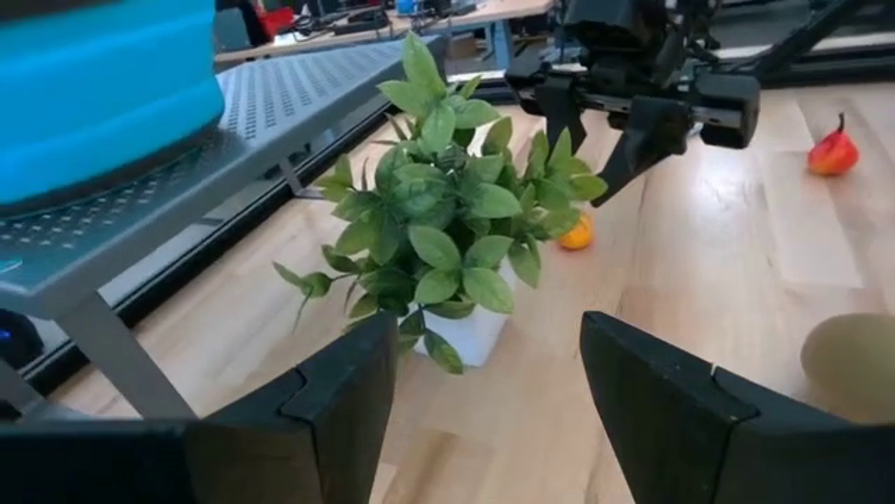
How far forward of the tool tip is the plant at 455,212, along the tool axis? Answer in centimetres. The plant at 455,212: 10.4 cm.
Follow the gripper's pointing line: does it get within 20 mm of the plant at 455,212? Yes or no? yes
